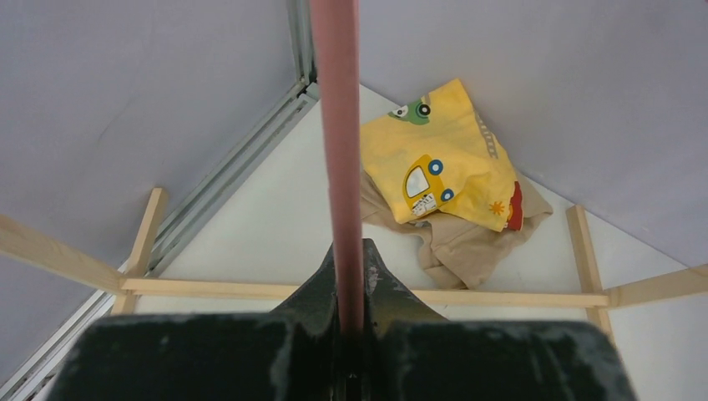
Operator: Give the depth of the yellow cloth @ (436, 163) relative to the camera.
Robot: The camera is 44 centimeters from the yellow cloth @ (436, 163).
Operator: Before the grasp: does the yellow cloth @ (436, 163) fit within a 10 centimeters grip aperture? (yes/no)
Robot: no
